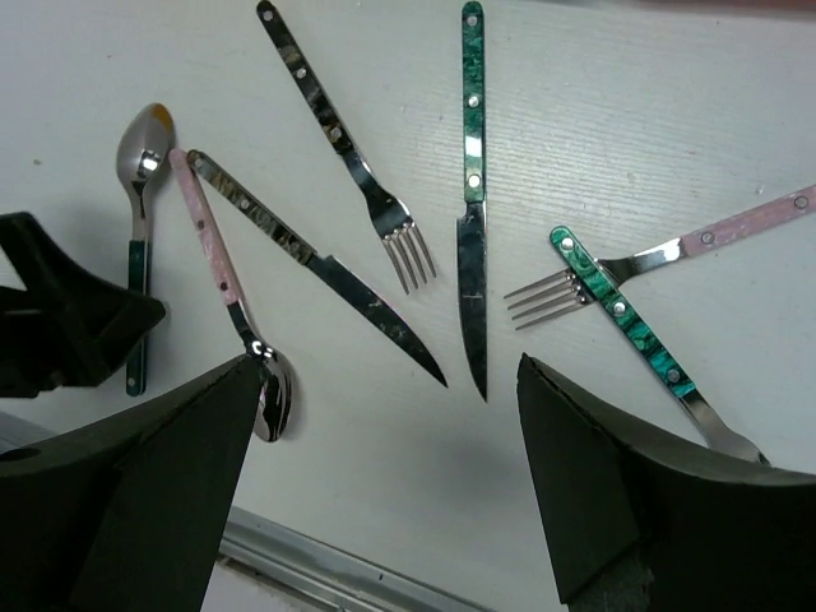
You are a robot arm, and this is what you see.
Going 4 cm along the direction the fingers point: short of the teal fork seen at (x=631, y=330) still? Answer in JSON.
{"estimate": true}
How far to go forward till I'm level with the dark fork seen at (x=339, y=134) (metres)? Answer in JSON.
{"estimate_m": 0.201}
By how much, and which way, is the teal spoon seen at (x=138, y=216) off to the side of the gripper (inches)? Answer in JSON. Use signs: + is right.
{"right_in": -7.4}
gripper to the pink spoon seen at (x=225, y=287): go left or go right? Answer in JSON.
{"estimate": "left"}
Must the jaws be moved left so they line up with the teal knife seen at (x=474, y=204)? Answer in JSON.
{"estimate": false}
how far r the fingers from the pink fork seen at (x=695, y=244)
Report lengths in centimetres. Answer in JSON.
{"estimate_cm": 21.0}
